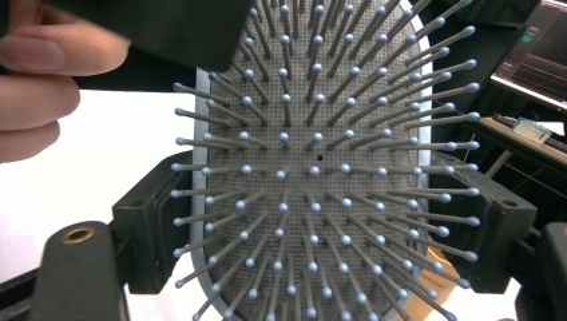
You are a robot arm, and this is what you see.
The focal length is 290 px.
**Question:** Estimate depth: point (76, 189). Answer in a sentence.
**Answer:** Point (76, 189) has a depth from the camera of 23.6 cm.

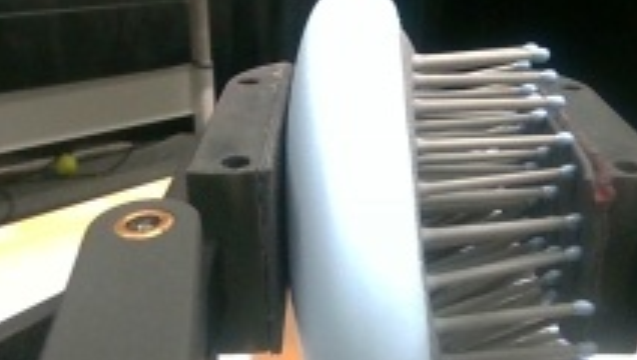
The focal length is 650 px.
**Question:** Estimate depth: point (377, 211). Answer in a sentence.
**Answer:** Point (377, 211) has a depth from the camera of 8.1 cm.

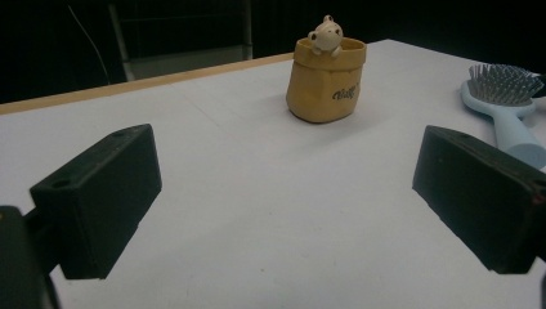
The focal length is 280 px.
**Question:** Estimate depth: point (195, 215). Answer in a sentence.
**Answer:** Point (195, 215) has a depth from the camera of 19.5 cm.

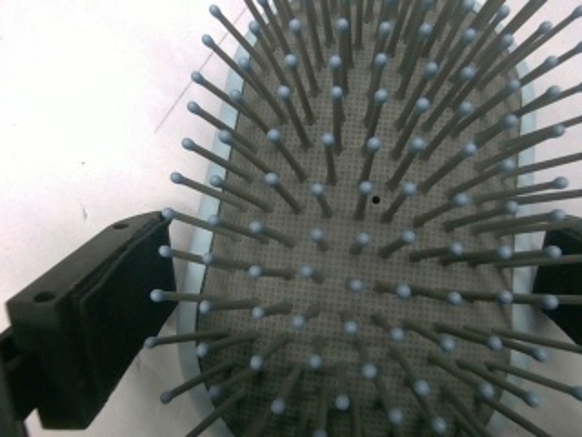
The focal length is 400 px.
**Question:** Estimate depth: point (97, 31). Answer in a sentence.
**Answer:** Point (97, 31) has a depth from the camera of 11.5 cm.

